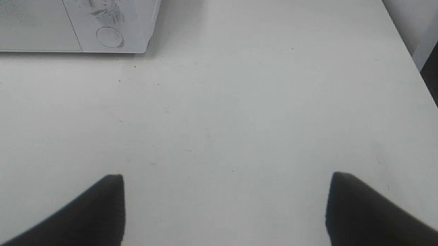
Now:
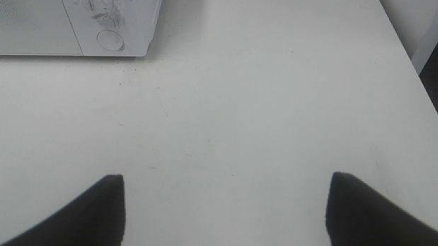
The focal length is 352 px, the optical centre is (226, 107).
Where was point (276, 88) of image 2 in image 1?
[276, 85]
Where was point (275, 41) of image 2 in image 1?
[275, 38]
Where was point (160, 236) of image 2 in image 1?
[160, 232]
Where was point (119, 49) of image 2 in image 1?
[118, 46]
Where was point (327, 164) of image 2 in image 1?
[327, 162]
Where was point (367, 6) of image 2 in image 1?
[368, 3]
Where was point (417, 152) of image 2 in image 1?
[417, 149]
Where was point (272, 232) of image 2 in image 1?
[272, 229]
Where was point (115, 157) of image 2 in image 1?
[115, 154]
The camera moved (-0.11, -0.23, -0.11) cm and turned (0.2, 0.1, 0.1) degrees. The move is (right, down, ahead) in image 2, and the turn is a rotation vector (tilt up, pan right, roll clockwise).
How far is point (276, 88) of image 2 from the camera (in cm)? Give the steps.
Match in image 1: (276, 85)
Lens distortion: small
With the camera's turn undone = (276, 85) rotated by (-0.2, -0.1, -0.1) degrees = (275, 86)
Disparity in y = 86 − 88 = -2 px, too small to triangulate
Estimated depth ≈ 50.4 cm
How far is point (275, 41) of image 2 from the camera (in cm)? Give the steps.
Match in image 1: (275, 38)
Lens distortion: small
With the camera's turn undone = (275, 38) rotated by (-0.2, -0.1, -0.1) degrees = (274, 39)
Disparity in y = 39 − 41 = -2 px, too small to triangulate
Estimated depth ≈ 57.5 cm
